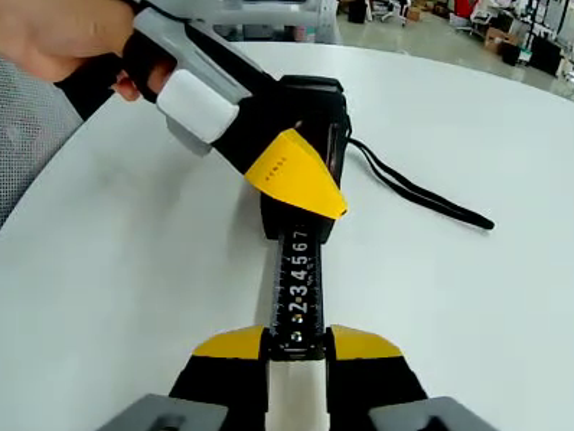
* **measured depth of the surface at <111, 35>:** 4.7 inches.
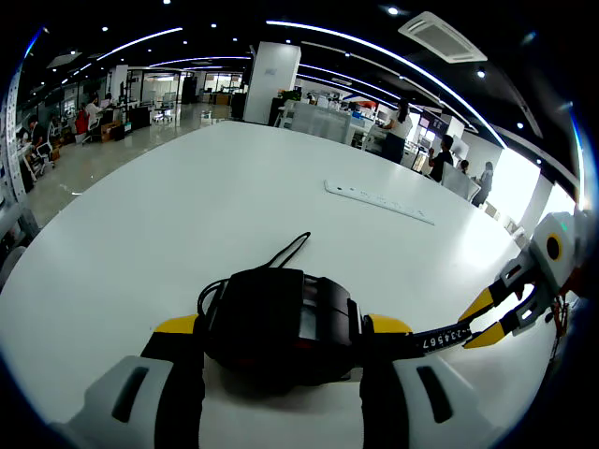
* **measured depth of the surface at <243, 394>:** 3.8 inches.
